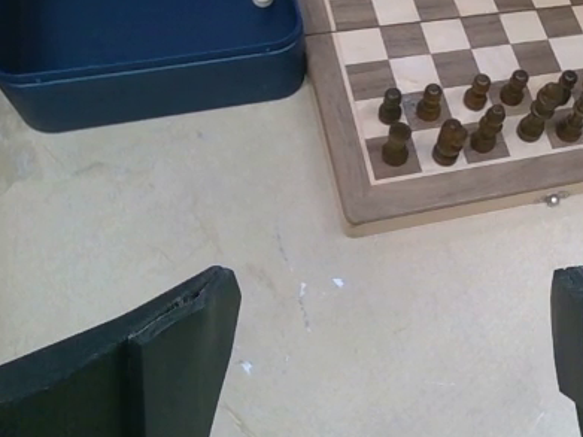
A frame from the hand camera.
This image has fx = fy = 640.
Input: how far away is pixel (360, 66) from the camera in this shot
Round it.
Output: About 17 inches.
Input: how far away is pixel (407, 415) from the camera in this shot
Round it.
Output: About 14 inches.
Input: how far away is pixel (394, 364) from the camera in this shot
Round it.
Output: About 15 inches.
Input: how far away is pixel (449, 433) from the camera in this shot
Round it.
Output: About 14 inches.
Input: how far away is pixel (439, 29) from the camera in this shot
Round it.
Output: About 18 inches.
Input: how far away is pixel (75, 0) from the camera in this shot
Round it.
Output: About 19 inches.
